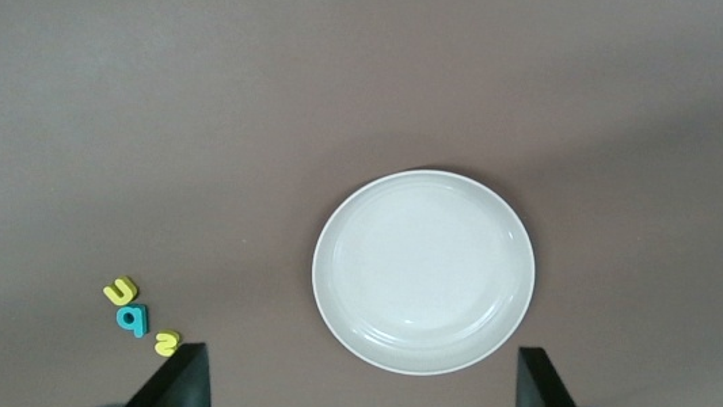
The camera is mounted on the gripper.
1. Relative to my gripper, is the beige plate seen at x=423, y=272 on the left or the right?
right
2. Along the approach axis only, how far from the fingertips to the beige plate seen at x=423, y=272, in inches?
approx. 12.5 in
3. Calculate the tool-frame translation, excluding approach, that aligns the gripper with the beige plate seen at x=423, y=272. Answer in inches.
right 1.3 in, down 2.9 in
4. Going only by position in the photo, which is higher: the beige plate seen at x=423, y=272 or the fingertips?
the beige plate seen at x=423, y=272
